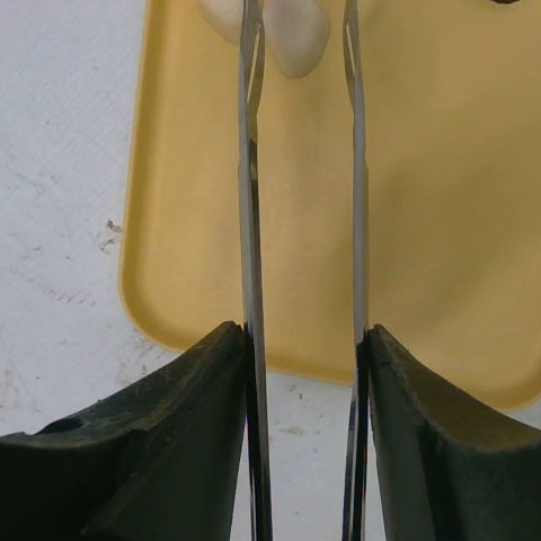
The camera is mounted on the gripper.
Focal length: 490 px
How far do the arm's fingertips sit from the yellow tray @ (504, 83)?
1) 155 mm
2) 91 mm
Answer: 1
